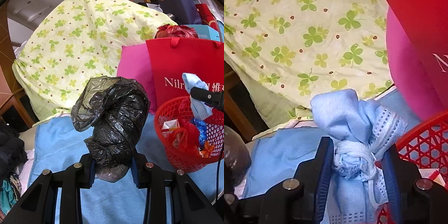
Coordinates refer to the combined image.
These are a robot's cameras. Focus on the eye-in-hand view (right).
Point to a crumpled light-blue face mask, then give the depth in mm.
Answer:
[355,129], 114 mm

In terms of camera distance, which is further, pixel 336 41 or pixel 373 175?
pixel 336 41

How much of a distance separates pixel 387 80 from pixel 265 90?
699 millimetres

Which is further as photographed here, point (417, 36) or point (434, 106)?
point (434, 106)

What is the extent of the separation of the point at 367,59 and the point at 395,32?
1.443 feet

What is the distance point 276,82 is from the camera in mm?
1039

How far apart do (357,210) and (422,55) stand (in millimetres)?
265

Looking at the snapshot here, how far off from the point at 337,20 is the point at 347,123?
3.123 feet

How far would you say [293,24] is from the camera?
1017 mm

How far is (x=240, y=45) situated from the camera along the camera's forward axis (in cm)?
110.9

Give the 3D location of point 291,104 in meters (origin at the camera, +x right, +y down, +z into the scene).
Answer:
(-0.241, -0.040, 1.175)

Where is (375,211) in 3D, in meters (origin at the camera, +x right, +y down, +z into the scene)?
(0.021, 0.056, 0.111)

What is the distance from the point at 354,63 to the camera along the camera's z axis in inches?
37.21

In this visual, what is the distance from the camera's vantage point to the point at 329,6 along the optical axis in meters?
0.944

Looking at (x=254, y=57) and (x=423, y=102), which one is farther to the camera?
(x=254, y=57)

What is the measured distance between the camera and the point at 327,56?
101.2 cm

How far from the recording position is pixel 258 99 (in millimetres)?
1237

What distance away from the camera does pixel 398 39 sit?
1.477ft
